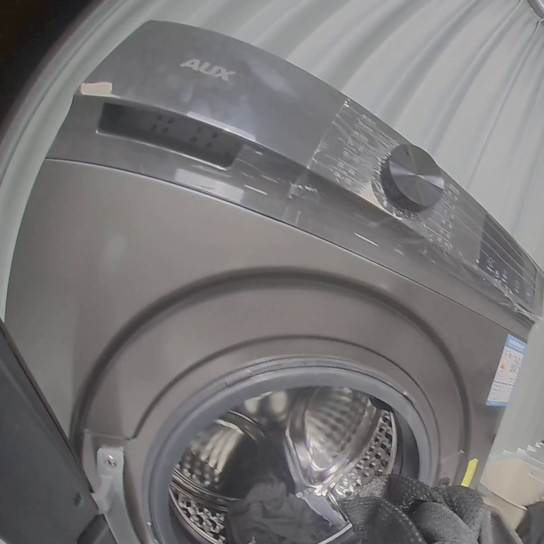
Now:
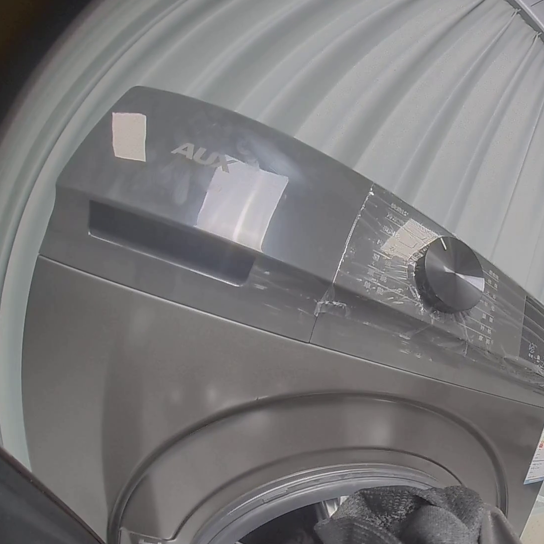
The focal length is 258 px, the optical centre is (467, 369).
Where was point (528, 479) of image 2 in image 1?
[490, 400]
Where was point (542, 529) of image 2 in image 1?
[509, 474]
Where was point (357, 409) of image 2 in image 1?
[322, 295]
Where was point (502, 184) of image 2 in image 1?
[474, 137]
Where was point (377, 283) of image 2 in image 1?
[345, 175]
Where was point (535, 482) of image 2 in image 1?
[497, 406]
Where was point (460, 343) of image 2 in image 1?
[420, 241]
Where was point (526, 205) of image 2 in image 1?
[498, 160]
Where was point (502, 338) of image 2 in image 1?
[461, 245]
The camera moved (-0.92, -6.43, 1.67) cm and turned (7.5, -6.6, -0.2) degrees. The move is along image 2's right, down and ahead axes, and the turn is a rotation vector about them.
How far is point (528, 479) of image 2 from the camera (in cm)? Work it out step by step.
In image 1: (490, 400)
Lens distortion: too large to triangulate
Depth ~ 36.2 cm
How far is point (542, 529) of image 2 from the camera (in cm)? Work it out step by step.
In image 1: (509, 474)
Lens distortion: too large to triangulate
Depth ~ 87.0 cm
